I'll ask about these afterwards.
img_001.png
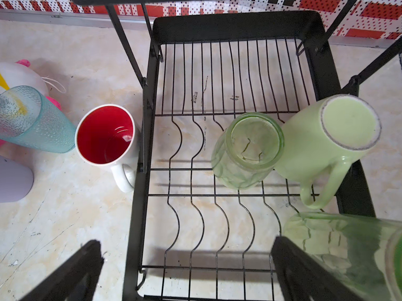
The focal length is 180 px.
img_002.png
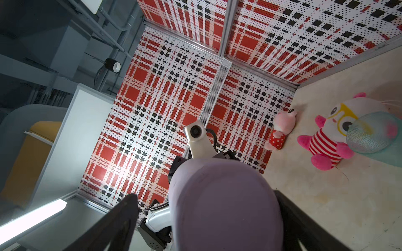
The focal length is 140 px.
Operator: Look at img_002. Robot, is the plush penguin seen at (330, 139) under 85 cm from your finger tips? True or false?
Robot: true
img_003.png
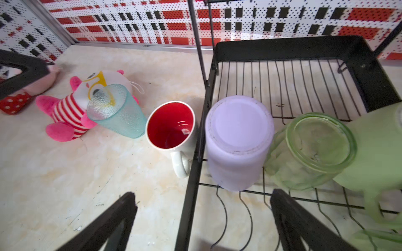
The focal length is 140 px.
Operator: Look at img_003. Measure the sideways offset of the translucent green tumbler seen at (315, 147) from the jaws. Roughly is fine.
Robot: Roughly 12 cm to the right.
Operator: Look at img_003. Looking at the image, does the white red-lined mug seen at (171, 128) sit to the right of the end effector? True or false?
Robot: false
